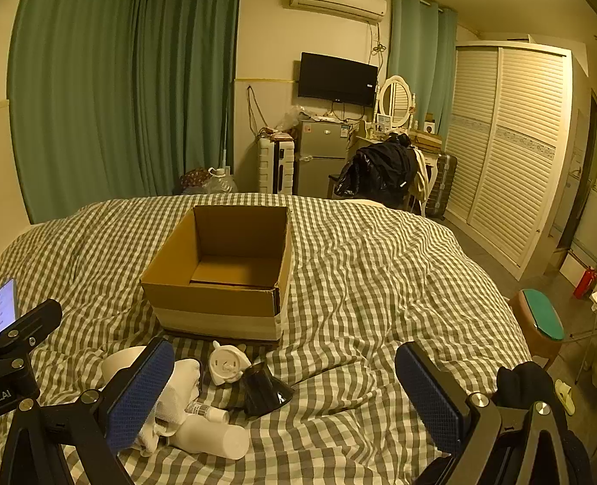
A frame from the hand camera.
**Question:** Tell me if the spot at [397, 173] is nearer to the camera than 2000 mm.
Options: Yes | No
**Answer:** Yes

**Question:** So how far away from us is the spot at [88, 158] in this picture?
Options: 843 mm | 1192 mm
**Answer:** 1192 mm

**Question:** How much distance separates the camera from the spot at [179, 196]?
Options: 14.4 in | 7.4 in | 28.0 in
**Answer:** 28.0 in

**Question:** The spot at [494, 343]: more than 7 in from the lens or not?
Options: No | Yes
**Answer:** Yes

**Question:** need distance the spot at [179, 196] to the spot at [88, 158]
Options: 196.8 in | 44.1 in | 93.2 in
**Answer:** 44.1 in

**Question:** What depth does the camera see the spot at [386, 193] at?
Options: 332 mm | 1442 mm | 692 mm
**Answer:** 1442 mm

